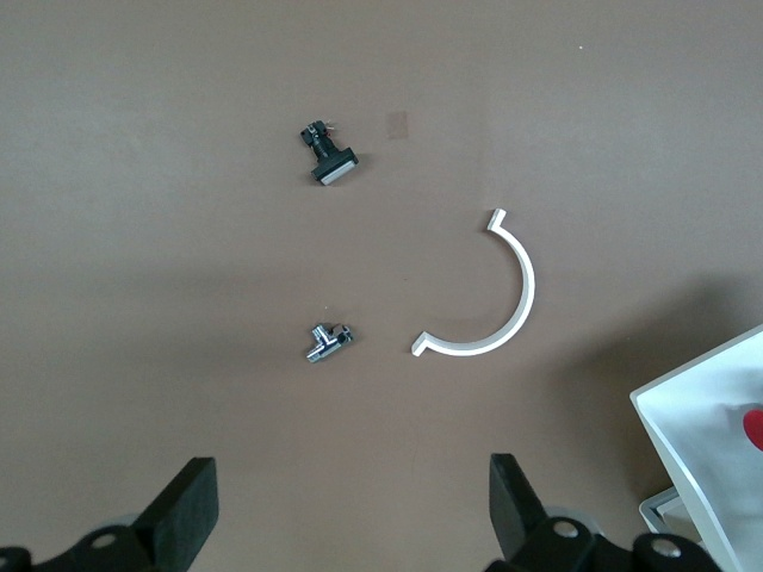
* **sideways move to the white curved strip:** 4.5 inches to the right.
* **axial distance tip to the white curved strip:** 15.1 inches.
